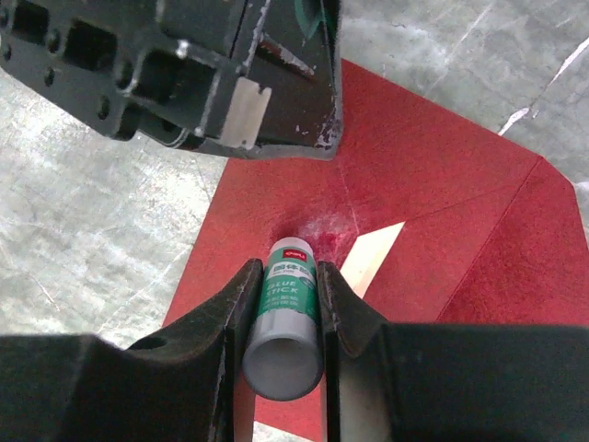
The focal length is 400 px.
Q1. Now find how far the green label near column 286, row 291 is from the pale tan-pink paper letter near column 372, row 259. Reply in plain English.
A1. Best guess: 60 mm.

Q2. Now find how far pixel column 266, row 256 is from pixel column 347, row 232. Reply in plain English.
A2. Best guess: 35 mm.

Q3. Now find how far pixel column 416, row 113 is from pixel column 518, row 247. Reply in plain English.
A3. Best guess: 70 mm.

Q4. Now find how far pixel column 20, row 243 is from pixel column 350, row 301. Reply in plain English.
A4. Best guess: 152 mm.

Q5. Check whether the green label near column 286, row 291 lies at a greater depth than the pale tan-pink paper letter near column 372, row 259. True or false?
A5. False

Q6. Is pixel column 518, row 247 at less than 70 mm from the camera? True or false?
A6. False

